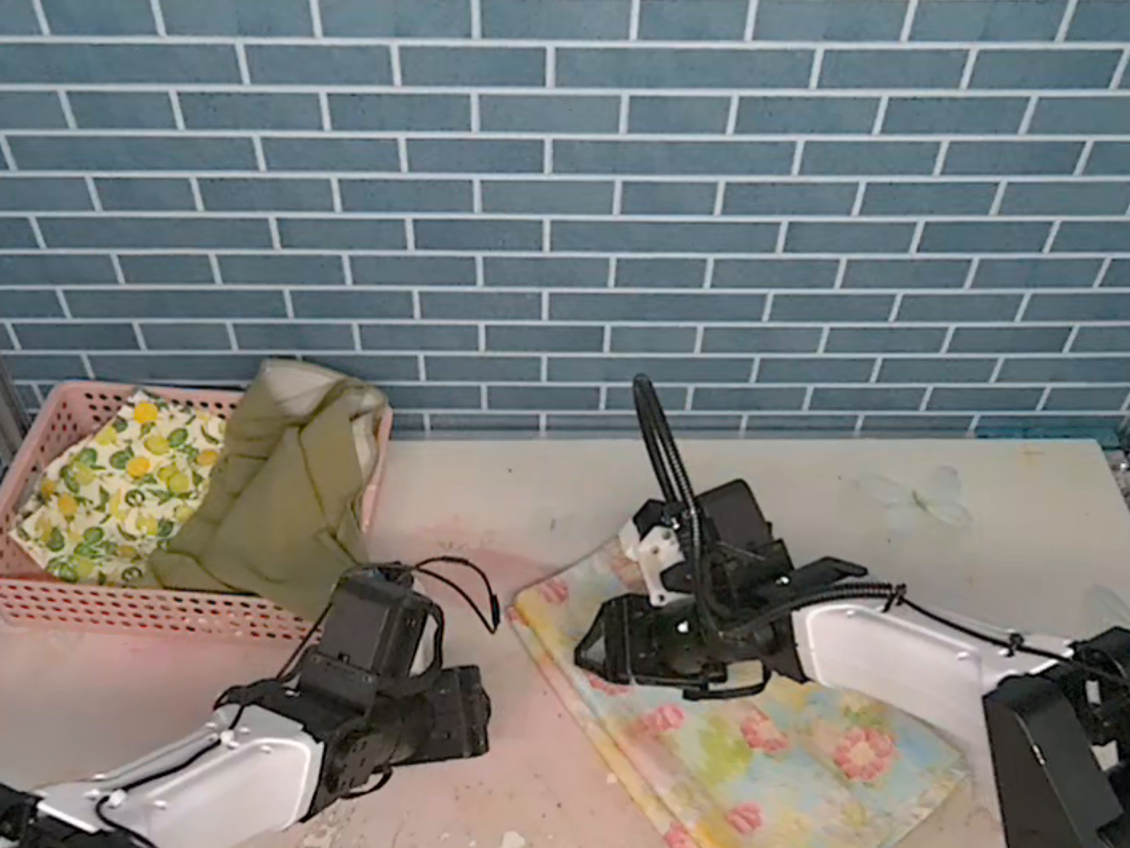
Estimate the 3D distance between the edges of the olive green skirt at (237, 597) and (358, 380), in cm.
24.2
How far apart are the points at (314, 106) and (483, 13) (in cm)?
16.5
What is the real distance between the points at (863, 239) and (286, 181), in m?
0.529
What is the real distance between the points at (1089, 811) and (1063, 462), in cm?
79.2
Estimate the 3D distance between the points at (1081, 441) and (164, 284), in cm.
96.6
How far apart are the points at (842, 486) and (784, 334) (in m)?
0.168
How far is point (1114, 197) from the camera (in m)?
1.063
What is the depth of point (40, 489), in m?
1.133
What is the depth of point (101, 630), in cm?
106.8
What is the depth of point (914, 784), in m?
0.959
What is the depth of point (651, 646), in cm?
90.8
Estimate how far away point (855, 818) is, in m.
0.956
